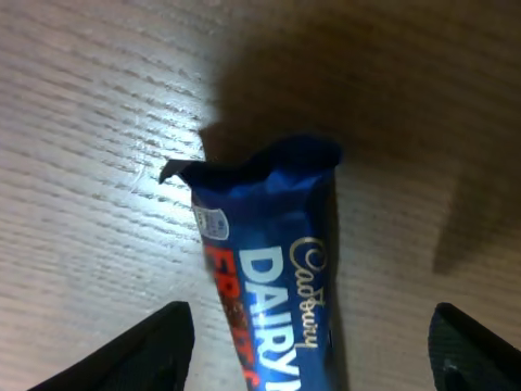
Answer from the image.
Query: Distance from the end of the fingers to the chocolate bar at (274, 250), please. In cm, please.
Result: around 3 cm
